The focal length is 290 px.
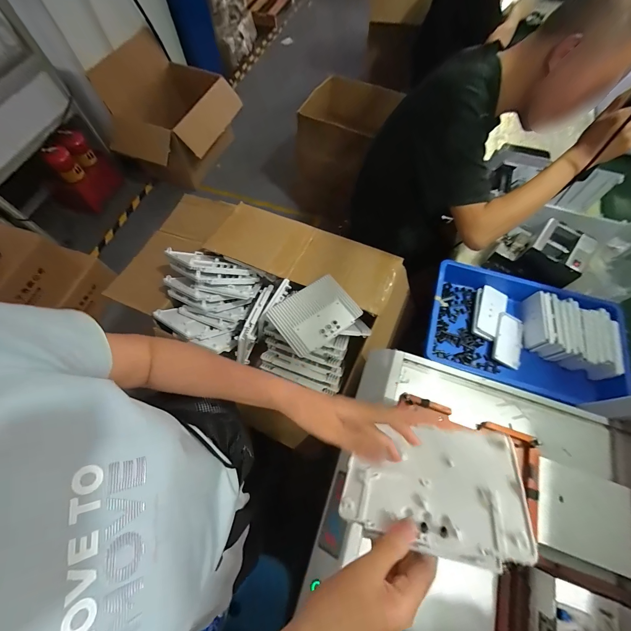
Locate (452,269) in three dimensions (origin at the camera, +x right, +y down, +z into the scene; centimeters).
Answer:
(36.9, -12.4, 77.9)

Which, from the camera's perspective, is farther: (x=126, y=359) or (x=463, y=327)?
(x=463, y=327)

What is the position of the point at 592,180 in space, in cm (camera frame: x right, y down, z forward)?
(80.1, -39.1, 83.5)

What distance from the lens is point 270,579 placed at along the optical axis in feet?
2.477

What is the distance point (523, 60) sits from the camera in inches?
25.09

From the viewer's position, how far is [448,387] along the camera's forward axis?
537 millimetres

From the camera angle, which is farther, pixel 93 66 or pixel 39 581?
pixel 93 66

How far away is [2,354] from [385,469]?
38.5 cm

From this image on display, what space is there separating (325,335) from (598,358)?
23.89 inches

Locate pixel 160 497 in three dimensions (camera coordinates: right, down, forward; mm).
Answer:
(-129, 151, 240)

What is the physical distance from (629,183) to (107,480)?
170.6cm

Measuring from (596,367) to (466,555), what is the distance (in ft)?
2.065

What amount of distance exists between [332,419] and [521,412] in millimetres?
418

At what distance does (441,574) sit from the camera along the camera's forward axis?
1.471 ft

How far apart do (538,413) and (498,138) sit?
1.083 metres

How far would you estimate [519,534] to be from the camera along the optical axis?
27.2 cm

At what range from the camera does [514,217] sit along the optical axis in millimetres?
681

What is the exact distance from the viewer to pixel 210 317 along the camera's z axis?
70.2 centimetres

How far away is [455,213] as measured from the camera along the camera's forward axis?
0.697 m

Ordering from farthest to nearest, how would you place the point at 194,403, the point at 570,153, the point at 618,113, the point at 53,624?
the point at 570,153 → the point at 618,113 → the point at 194,403 → the point at 53,624

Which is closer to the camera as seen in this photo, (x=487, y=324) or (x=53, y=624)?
(x=53, y=624)

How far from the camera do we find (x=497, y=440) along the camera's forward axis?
0.350 meters

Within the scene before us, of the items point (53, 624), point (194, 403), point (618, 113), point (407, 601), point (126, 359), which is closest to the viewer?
point (53, 624)
